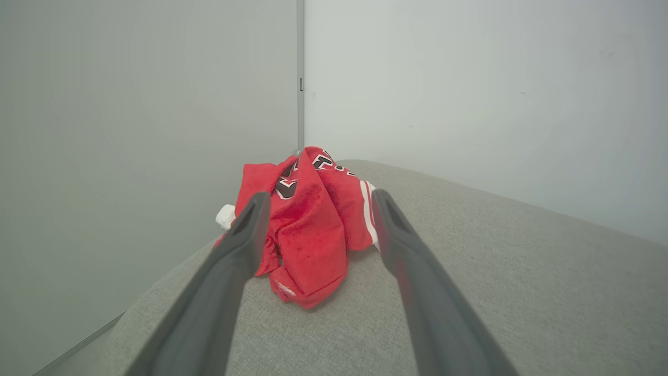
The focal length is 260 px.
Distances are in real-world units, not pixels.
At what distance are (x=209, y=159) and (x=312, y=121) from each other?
355 millimetres

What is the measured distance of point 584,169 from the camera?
1.652 ft

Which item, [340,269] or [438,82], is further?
[438,82]

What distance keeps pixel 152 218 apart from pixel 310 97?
0.53m

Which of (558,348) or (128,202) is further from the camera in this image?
(128,202)

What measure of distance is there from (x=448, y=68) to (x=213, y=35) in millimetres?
508

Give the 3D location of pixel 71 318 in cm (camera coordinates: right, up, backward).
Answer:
(-44.8, -23.9, -40.8)

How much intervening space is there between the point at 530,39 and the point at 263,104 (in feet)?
1.97

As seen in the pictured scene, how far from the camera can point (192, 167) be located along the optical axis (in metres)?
0.54

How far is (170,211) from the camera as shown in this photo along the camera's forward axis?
20.76 inches

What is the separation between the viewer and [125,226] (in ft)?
1.50

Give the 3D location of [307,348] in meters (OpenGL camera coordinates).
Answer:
(-0.021, -0.143, -0.213)

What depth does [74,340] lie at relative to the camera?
1.374ft

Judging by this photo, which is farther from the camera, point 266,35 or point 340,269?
point 266,35

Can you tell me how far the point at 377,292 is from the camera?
0.833 ft

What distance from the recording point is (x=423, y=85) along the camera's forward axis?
0.61 m

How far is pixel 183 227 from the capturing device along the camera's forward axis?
1.846ft

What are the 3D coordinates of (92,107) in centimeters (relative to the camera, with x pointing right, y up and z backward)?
(-36.4, 11.0, -37.2)

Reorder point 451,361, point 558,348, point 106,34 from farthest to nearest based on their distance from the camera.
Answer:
point 106,34 > point 558,348 > point 451,361

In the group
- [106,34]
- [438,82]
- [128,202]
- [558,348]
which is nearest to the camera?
[558,348]

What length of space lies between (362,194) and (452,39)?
1.565 feet

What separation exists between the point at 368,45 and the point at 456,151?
346 millimetres

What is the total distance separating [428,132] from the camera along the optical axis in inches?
25.38
